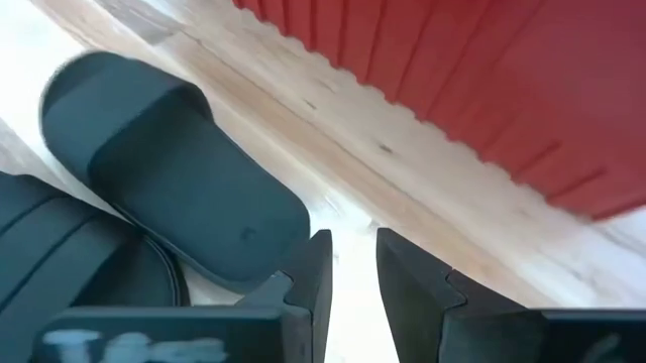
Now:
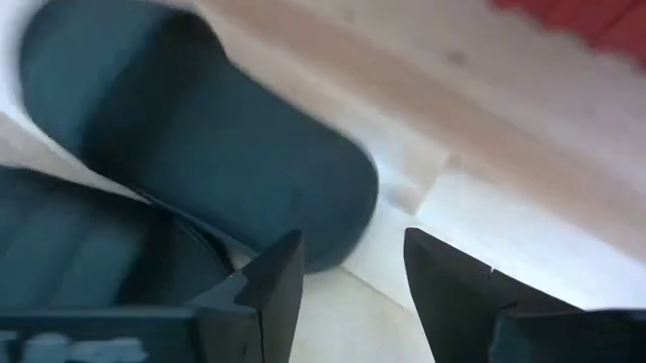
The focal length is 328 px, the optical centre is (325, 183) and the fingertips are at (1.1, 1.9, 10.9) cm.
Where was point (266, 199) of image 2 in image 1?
[220, 230]
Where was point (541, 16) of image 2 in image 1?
[446, 130]
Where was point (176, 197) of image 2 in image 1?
[153, 220]
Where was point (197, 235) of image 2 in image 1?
[161, 251]
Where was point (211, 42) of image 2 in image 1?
[205, 110]
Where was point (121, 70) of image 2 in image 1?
[132, 119]
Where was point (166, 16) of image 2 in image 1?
[174, 87]
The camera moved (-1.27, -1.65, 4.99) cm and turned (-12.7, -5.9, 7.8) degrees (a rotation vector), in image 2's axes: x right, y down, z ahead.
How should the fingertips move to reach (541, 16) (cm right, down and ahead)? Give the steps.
Match in image 1: (446, 130)
Lens distortion: small
Corrected for the turn = (446, 130) rotated by (12.7, 5.9, -7.8) degrees = (482, 26)
Shift in x = 482 − 541 = -59 px
Pixels from centre = 482 − 325 = 157 px
Depth = (focal length × move right − pixels from centre × move ahead) ÷ shift = (328 × (-1.27) − 157 × 4.99) ÷ (-59) = (-416.56 − 783.43) ÷ (-59) = -1199.99 ÷ (-59) = 20.3 cm
Right of the camera = (x − centre x) × depth ÷ focal length = (541 − 325) × 20.3 ÷ 328 = 13.4 cm
Down from the camera = (y − centre y) × depth ÷ focal length = (16 − 183) × 20.3 ÷ 328 = -10.3 cm
From the fingertips = (right, down, depth) − fingertips = (13.4, -10.3, 20.3) − (1.1, 1.9, 10.9) = (12.3, -12.2, 9.4) cm
Between the fingers? no
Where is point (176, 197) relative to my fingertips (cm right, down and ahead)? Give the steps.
Match in image 1: (153, 220)
Lens distortion: small
Corrected for the turn = (153, 220) rotated by (12.7, 5.9, -7.8) degrees = (196, 167)
Shift in y = 167 − 197 = -30 px
Pixels from centre = 167 − 183 = -16 px
Depth = (focal length × move down − pixels from centre × move ahead) ÷ shift = (328 × (-1.65) − (-16) × 4.99) ÷ (-30) = (-541.2 − (-79.84)) ÷ (-30) = -461.36 ÷ (-30) = 15.4 cm
Right of the camera = (x − centre x) × depth ÷ focal length = (176 − 325) × 15.4 ÷ 328 = -7.0 cm
Down from the camera = (y − centre y) × depth ÷ focal length = (197 − 183) × 15.4 ÷ 328 = 0.7 cm
From the fingertips = (right, down, depth) − fingertips = (-7.0, 0.7, 15.4) − (1.1, 1.9, 10.9) = (-8.1, -1.2, 4.5) cm
Between the fingers? no
